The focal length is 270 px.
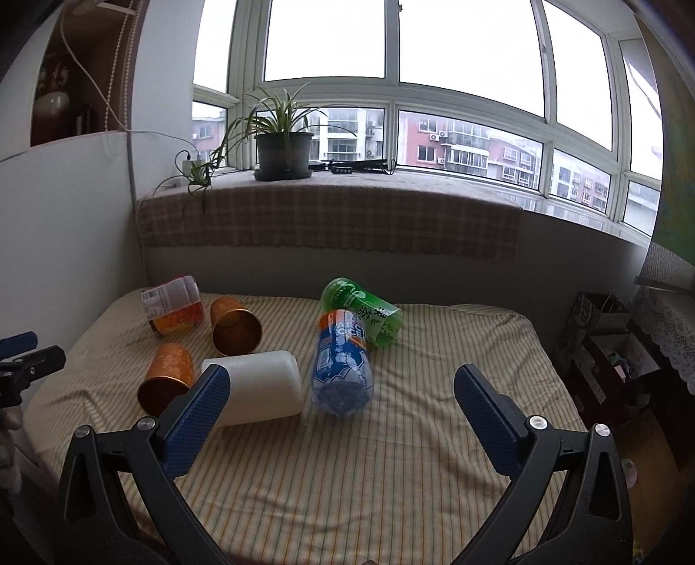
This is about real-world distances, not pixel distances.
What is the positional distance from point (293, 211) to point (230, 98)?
2.869ft

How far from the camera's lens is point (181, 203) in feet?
1.69

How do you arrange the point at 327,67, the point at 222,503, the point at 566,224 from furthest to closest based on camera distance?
the point at 327,67
the point at 566,224
the point at 222,503

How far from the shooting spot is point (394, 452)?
0.23 meters

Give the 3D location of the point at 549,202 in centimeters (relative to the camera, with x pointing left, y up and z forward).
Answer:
(-111.7, 46.7, 107.2)

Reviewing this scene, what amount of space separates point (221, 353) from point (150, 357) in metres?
0.13

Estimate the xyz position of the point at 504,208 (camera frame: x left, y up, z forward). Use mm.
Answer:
(-339, 168, 469)

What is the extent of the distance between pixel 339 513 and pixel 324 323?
0.728ft

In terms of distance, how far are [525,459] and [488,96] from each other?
5.003 ft

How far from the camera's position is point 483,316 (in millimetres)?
425

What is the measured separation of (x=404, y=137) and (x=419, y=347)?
1099 millimetres

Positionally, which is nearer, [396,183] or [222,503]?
[222,503]

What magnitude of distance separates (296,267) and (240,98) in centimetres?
102.7

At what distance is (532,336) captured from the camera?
377 millimetres

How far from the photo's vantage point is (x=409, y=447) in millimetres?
230

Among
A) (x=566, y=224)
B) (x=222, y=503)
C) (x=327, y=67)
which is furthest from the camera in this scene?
(x=327, y=67)

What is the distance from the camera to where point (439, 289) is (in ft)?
1.85

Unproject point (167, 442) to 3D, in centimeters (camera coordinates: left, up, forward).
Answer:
(5.2, -4.5, 5.7)

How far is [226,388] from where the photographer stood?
0.10m

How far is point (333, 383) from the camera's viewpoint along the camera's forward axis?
23.9 cm

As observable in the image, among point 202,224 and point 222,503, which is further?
point 202,224

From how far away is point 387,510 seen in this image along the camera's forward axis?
0.558 feet
